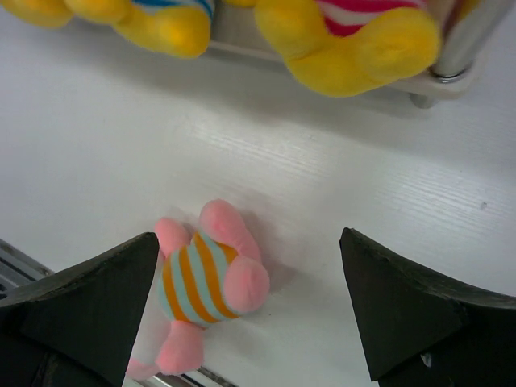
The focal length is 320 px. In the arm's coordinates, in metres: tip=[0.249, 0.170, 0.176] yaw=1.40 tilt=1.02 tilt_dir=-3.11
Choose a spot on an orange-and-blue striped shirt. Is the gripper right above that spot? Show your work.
Orange-and-blue striped shirt: pixel (190, 284)
Going straight down, the gripper lands at: (306, 234)
Offset right in the picture ≈ -0.079 m
Offset up in the picture ≈ -0.037 m
Picture right, in the arm's axes = (cos(yaw), sin(yaw)) = (cos(1.40), sin(1.40)) = (0.170, 0.985)
Picture up, in the arm's axes = (-sin(yaw), cos(yaw)) = (-0.985, 0.170)
Move = offset right × picture right + offset up × picture up = -0.079 × (0.170, 0.985) + (-0.037) × (-0.985, 0.170) = (0.023, -0.084) m
New position = tip + move = (0.249, 0.170) + (0.023, -0.084) = (0.272, 0.086) m
Length of the move = √(0.023² + (-0.084)²) = 0.087 m
Lined up (within 0.02 m)? 0.087 ≥ 0.02, so no
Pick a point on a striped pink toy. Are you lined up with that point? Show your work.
Striped pink toy: pixel (347, 16)
Going straight down, the gripper lands at: (306, 234)
Offset right in the picture ≈ 0.049 m
Offset up in the picture ≈ 0.109 m
Picture right, in the arm's axes = (cos(yaw), sin(yaw)) = (cos(1.40), sin(1.40)) = (0.170, 0.985)
Picture up, in the arm's axes = (-sin(yaw), cos(yaw)) = (-0.985, 0.170)
Move = offset right × picture right + offset up × picture up = 0.049 × (0.170, 0.985) + 0.109 × (-0.985, 0.170) = (-0.099, 0.067) m
New position = tip + move = (0.249, 0.170) + (-0.099, 0.067) = (0.150, 0.237) m
Length of the move = √((-0.099)² + 0.067²) = 0.120 m
Lined up (within 0.02 m)? 0.120 ≥ 0.02, so no
